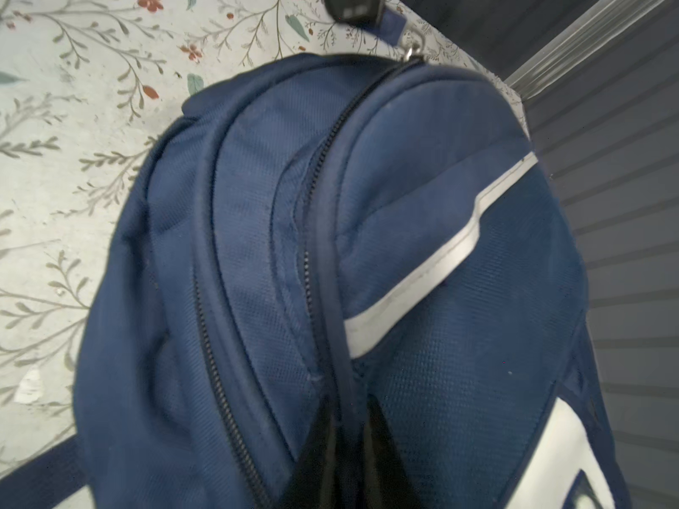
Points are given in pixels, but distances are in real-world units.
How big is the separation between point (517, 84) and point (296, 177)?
701mm

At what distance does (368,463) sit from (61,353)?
0.582ft

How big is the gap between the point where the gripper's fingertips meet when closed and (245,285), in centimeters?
5.2

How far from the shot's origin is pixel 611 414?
1.279 ft

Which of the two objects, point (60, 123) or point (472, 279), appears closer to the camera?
point (472, 279)

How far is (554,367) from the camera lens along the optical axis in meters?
0.13

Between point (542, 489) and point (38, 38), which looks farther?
point (38, 38)

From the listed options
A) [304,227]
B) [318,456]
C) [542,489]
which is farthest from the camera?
[542,489]

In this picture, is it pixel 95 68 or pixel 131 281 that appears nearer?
pixel 131 281

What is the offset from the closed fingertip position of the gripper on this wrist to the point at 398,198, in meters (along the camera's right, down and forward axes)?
(0.019, -0.068, 0.010)

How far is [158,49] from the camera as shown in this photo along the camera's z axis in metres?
0.23

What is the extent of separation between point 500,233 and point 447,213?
0.123ft

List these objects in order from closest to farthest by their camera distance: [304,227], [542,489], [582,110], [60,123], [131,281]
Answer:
[304,227]
[542,489]
[131,281]
[60,123]
[582,110]

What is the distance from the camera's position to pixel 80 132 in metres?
0.19

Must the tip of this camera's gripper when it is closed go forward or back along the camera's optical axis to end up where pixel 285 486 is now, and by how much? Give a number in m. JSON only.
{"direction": "back", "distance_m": 0.032}

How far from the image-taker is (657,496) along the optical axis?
13.36 inches

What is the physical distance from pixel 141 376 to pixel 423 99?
0.17 m

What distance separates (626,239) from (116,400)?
60.2 cm

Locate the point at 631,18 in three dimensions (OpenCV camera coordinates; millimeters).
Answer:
(488, -367, 444)

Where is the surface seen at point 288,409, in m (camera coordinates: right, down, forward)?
(-0.015, 0.042, 0.086)

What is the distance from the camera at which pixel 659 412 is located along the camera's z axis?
0.35 meters

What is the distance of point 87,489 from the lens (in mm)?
147

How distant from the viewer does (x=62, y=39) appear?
198 millimetres

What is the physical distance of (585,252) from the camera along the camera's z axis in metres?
0.45

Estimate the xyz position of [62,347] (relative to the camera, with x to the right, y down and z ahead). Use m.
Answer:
(-0.146, 0.046, 0.160)

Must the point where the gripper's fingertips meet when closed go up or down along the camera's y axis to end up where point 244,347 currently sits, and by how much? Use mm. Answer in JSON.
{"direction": "up", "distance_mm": 21}

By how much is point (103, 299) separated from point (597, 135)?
2.220 ft
